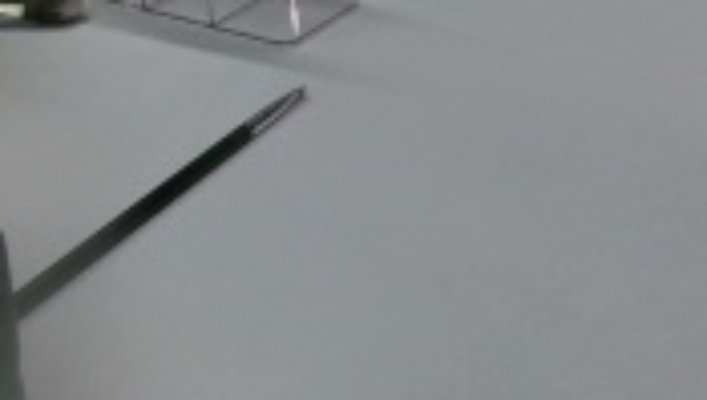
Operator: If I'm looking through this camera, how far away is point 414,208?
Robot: 0.272 meters
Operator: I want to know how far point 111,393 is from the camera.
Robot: 0.214 meters
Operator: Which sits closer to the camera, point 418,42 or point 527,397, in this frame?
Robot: point 527,397
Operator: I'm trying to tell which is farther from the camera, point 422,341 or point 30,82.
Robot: point 30,82
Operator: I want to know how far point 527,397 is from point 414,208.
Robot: 0.082 meters
